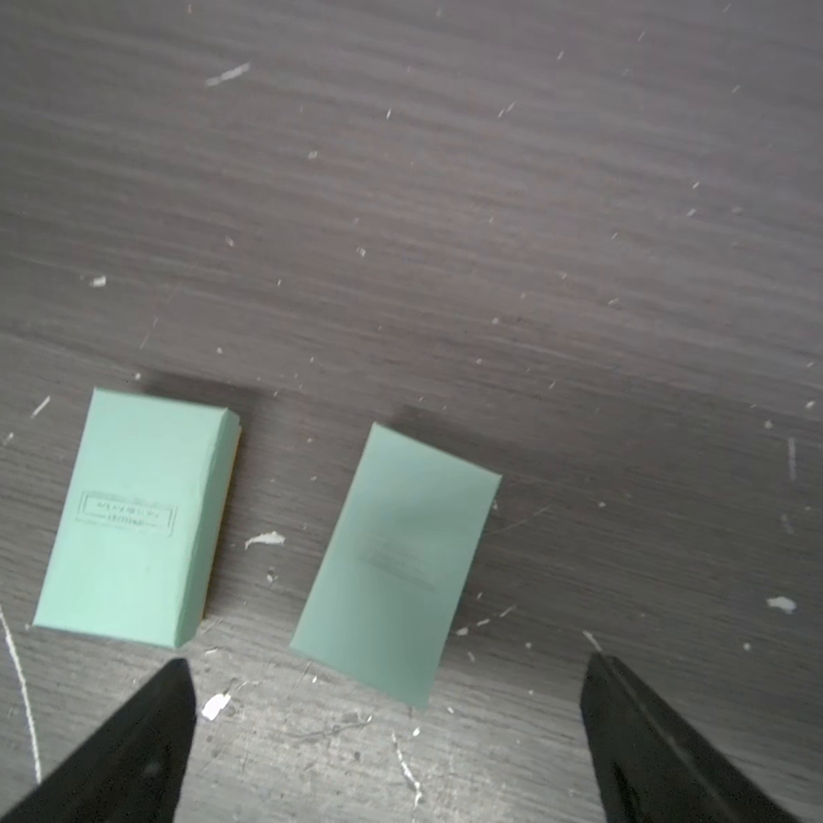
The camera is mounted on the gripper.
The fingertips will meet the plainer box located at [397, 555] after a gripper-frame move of 0.003 meters left, 0.022 meters down and 0.058 meters forward.
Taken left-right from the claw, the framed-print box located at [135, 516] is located 0.096 meters left.
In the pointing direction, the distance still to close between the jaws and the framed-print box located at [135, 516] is 0.068 meters.
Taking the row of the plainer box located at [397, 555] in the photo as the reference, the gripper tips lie below it.
